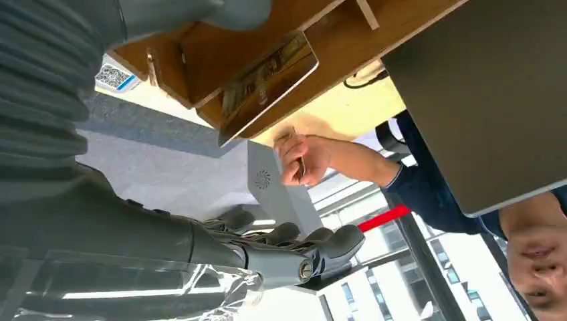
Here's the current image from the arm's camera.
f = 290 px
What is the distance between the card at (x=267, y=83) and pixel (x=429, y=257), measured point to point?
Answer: 347.4 cm
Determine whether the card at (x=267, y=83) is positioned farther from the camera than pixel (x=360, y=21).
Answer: no
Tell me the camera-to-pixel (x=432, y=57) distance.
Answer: 26.9 cm
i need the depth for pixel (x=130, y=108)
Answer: 136.3 cm
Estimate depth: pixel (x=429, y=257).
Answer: 305.4 cm
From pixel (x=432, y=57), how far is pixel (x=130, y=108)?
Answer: 140.4 cm
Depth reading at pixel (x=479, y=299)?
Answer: 281.1 cm
